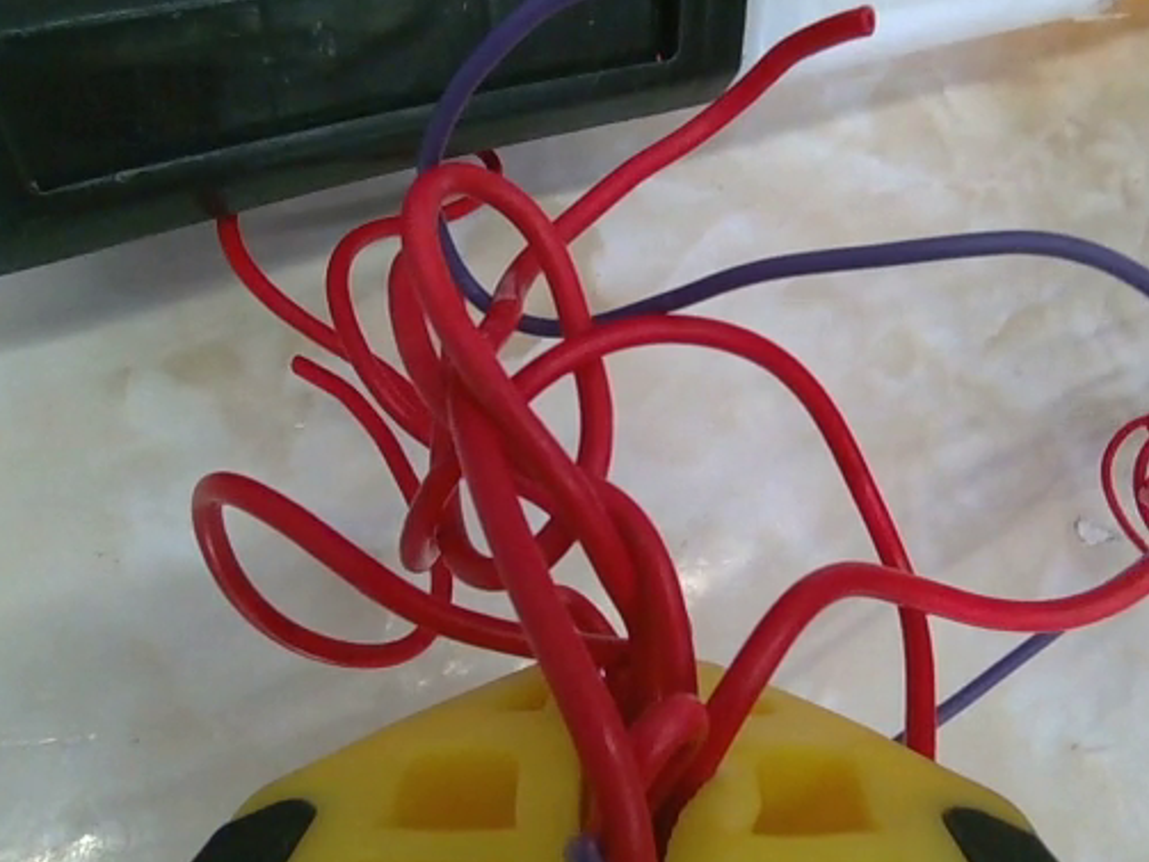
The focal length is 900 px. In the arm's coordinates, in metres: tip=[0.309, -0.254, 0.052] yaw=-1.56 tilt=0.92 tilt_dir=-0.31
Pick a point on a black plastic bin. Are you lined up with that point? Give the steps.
Black plastic bin: pixel (167, 26)
Where the gripper would land if lowered vertically: (625, 710)
Offset right in the picture ≈ -0.058 m
Offset up in the picture ≈ 0.073 m
Picture right, in the arm's axes = (cos(yaw), sin(yaw)) = (cos(-1.56), sin(-1.56)) = (0.011, -1.000)
Picture up, in the arm's axes = (-sin(yaw), cos(yaw)) = (1.000, 0.011)
Move = offset right × picture right + offset up × picture up = -0.058 × (0.011, -1.000) + 0.073 × (1.000, 0.011) = (0.072, 0.059) m
Goal = tip + move = (0.309, -0.254) + (0.072, 0.059) = (0.381, -0.195) m
Distance to move = √(0.072² + 0.059²) = 0.093 m
Lined up (within 0.02 m)? 0.093 ≥ 0.02, so no
